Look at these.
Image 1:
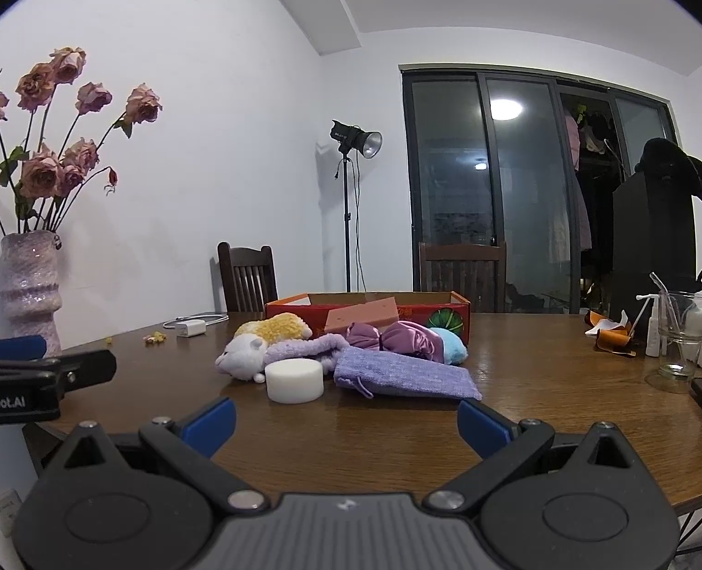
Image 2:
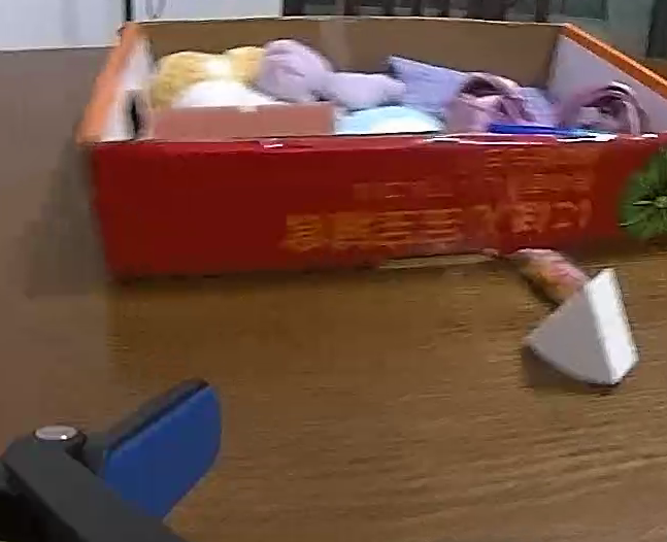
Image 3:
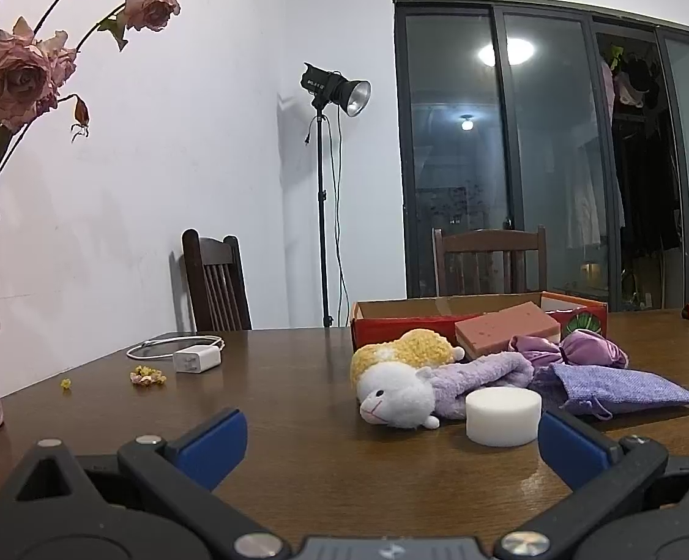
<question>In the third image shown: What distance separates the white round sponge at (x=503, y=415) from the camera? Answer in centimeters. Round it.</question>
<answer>The camera depth at the white round sponge at (x=503, y=415) is 31 cm.</answer>
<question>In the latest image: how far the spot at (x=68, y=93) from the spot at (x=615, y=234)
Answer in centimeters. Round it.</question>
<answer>The real-world distance between the spot at (x=68, y=93) and the spot at (x=615, y=234) is approximately 252 cm.</answer>
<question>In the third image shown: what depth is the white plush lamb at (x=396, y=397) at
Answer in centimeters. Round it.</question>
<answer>The distance from the camera to the white plush lamb at (x=396, y=397) is 35 cm.</answer>
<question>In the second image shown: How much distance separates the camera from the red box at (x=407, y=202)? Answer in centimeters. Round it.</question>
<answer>Looking through the camera, the red box at (x=407, y=202) is about 35 cm away.</answer>
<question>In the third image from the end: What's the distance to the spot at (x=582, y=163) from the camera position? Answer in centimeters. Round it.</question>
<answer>The z-distance from the camera to the spot at (x=582, y=163) is 257 cm.</answer>
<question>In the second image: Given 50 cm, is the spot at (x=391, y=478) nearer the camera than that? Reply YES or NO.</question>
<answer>YES</answer>
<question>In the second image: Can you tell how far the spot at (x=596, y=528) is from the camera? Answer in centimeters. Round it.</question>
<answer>The distance from the camera to the spot at (x=596, y=528) is 24 cm.</answer>
